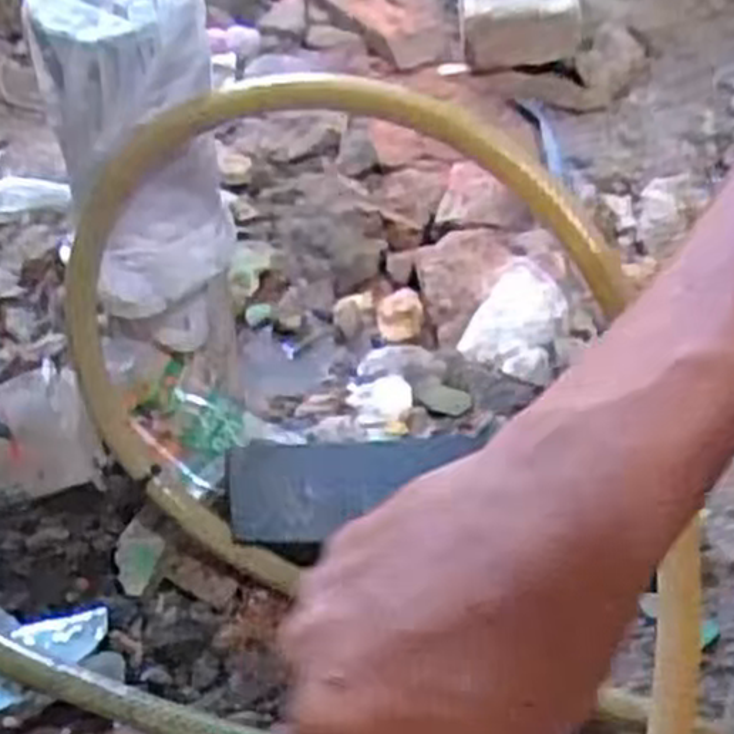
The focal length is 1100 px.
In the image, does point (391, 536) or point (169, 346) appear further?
point (169, 346)

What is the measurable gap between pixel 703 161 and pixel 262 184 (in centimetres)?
41.3

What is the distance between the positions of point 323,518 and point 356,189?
0.42 metres

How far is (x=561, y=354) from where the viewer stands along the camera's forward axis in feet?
2.78

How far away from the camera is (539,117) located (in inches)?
43.00

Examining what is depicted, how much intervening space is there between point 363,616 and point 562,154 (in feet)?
2.62

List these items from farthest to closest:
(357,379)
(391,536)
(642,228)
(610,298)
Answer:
(642,228) > (357,379) > (610,298) > (391,536)

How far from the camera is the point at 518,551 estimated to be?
0.977 feet

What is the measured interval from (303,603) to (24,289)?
0.60 meters

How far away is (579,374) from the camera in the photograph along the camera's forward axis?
1.086ft

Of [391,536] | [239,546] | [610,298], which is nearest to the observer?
[391,536]

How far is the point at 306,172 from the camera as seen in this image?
102.4 centimetres

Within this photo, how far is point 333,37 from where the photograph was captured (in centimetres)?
115.7

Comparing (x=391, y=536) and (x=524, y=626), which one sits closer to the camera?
(x=524, y=626)

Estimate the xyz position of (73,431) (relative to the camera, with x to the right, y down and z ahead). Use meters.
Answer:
(-0.180, 0.039, 0.662)

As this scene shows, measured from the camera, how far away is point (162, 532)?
0.69m

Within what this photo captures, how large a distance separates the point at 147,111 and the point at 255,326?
326 millimetres

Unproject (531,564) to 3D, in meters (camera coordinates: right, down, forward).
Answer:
(0.043, 0.052, 0.295)

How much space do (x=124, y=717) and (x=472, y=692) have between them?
0.36 m

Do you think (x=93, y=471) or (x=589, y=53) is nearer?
(x=93, y=471)

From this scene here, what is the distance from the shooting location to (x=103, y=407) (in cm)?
68.9

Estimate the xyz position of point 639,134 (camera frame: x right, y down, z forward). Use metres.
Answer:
(0.254, -0.218, 1.090)

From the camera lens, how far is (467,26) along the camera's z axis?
1084 mm
